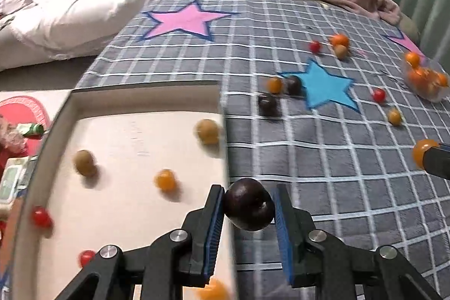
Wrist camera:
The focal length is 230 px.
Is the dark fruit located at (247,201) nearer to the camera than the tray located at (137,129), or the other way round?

the dark fruit

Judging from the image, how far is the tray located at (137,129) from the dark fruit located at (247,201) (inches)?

7.8 inches

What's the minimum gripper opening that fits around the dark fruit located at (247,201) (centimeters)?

2.3 centimeters

